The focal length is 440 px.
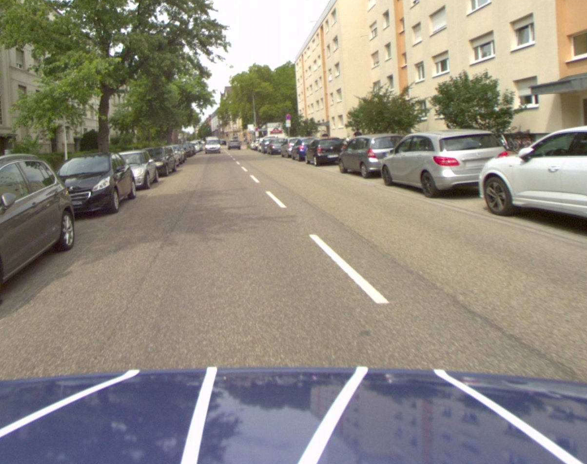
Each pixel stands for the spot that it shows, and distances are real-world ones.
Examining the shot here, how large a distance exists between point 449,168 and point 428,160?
0.62m

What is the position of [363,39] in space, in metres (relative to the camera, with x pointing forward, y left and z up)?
(43.44, -6.77, 19.05)

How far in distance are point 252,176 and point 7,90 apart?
23.5m

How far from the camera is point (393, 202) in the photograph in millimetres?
11597

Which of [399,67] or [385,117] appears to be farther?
[399,67]

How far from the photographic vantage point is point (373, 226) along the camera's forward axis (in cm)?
874

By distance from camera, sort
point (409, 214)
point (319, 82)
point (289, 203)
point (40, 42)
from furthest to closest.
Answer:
1. point (319, 82)
2. point (40, 42)
3. point (289, 203)
4. point (409, 214)

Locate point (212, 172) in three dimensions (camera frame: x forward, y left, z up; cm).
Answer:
(2131, 407, 285)

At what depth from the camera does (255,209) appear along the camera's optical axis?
34.6 feet

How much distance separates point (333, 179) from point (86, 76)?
1264 cm

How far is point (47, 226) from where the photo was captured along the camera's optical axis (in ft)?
18.9

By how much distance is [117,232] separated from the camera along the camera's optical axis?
8454mm

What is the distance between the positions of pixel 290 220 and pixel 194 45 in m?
23.4

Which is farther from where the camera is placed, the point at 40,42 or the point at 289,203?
the point at 40,42

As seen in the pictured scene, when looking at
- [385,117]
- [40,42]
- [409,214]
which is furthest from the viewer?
[385,117]

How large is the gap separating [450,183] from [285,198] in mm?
4074

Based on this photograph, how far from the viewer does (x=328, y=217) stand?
9533 mm

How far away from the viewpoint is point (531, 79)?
21396 millimetres

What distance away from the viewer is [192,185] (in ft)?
52.6

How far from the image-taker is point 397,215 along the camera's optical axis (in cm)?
985

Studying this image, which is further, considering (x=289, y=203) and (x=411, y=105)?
(x=411, y=105)

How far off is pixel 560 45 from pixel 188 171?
1717 centimetres

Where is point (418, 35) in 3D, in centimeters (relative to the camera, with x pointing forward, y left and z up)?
(3233, -886, 1423)
